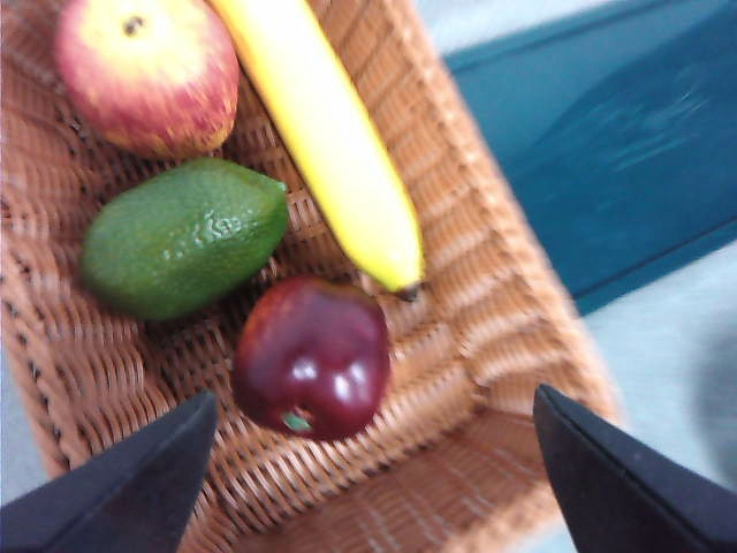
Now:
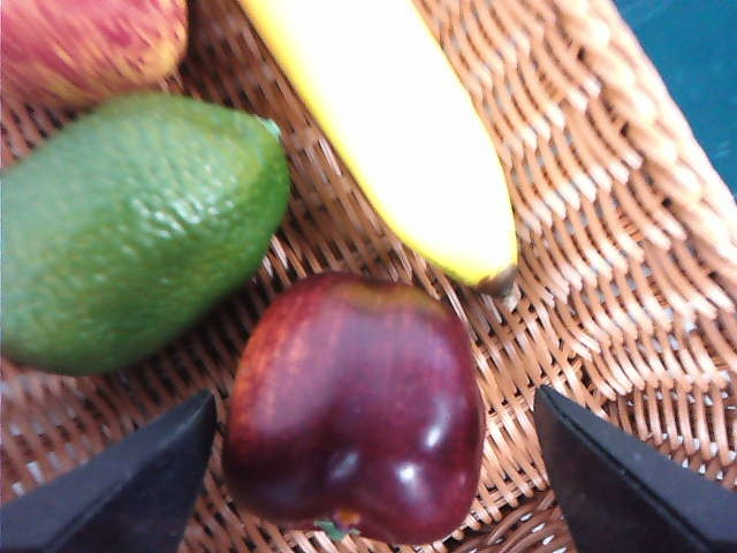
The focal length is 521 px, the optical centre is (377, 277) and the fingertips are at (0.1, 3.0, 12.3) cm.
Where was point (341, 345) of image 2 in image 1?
[311, 307]
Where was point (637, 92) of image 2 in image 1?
[487, 191]
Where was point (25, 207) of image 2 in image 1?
[145, 210]
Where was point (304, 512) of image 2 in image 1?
[278, 400]
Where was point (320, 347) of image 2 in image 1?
[299, 306]
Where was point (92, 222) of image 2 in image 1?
[181, 222]
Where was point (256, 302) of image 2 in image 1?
[254, 295]
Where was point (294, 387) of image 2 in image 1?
[283, 329]
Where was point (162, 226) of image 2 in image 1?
[218, 230]
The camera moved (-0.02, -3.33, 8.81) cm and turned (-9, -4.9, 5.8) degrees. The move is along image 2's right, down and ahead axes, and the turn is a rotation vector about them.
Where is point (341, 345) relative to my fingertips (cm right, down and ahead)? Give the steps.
Match in image 1: (311, 307)
Lens distortion: small
Without the rotation = (311, 307) rotated by (9, 4.9, -5.8) degrees = (355, 229)
Parallax in y = 229 − 345 = -116 px
Pixels from centre = 229 − 277 = -48 px
Depth = (focal length × move down − pixels from centre × move ahead) ÷ parallax = (521 × (-3.33) − (-48) × 8.81) ÷ (-116) = (-1734.93 − (-422.88)) ÷ (-116) = -1312.05 ÷ (-116) = 11.3 cm
Right of the camera = (x − centre x) × depth ÷ focal length = (341 − 377) × 11.3 ÷ 521 = -0.8 cm
Down from the camera = (y − centre y) × depth ÷ focal length = (345 − 277) × 11.3 ÷ 521 = 1.5 cm
Offset = (right, down, depth) − fingertips = (-0.8, 1.5, 11.3) − (0.1, 3.0, 12.3) = (-0.9, -1.5, -1.0) cm
Between the fingers? maybe
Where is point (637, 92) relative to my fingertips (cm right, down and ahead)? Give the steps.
Match in image 1: (487, 191)
Lens distortion: small
Without the rotation = (487, 191) rotated by (9, 4.9, -5.8) degrees = (526, 87)
Parallax in x = 526 − 637 = -111 px
Pixels from centre = 526 − 377 = 149 px
Depth = (focal length × move right − pixels from centre × move ahead) ÷ parallax = (521 × (-0.02) − 149 × 8.81) ÷ (-111) = (-10.42 − 1312.69) ÷ (-111) = -1323.11 ÷ (-111) = 11.9 cm
Right of the camera = (x − centre x) × depth ÷ focal length = (637 − 377) × 11.9 ÷ 521 = 5.9 cm
Down from the camera = (y − centre y) × depth ÷ focal length = (92 − 277) × 11.9 ÷ 521 = -4.2 cm
Offset = (right, down, depth) − fingertips = (5.9, -4.2, 11.9) − (0.1, 3.0, 12.3) = (5.8, -7.2, -0.4) cm
Between the fingers? no
